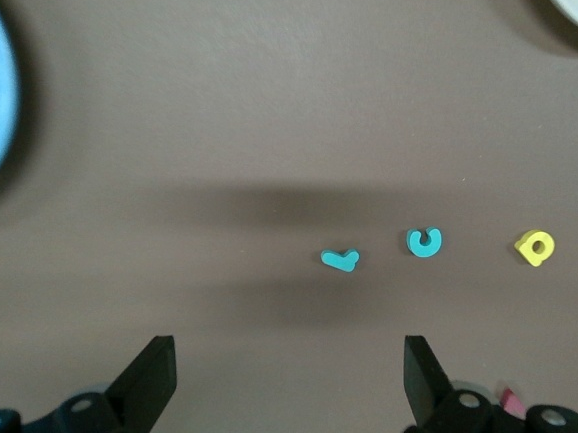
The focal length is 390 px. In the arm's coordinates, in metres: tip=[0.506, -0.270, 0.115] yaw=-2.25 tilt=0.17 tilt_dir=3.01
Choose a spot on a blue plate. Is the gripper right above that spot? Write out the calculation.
Blue plate: at (4, 108)
Where the gripper would land: (286, 244)
Gap right in the picture ~ -0.161 m
Gap up in the picture ~ 0.101 m
Picture right, in the arm's axes = (cos(yaw), sin(yaw)) = (cos(-2.25), sin(-2.25)) = (-0.628, -0.778)
Picture up, in the arm's axes = (-sin(yaw), cos(yaw)) = (0.778, -0.628)
Move = gap right * picture right + gap up * picture up = -0.161 * (-0.628, -0.778) + 0.101 * (0.778, -0.628) = (0.180, 0.062) m
New position = tip + move = (0.506, -0.270) + (0.180, 0.062) = (0.686, -0.208) m
Length of the move = sqrt(0.180**2 + 0.062**2) = 0.190 m
Lined up (within 0.02 m)? 0.190 >= 0.02, so no
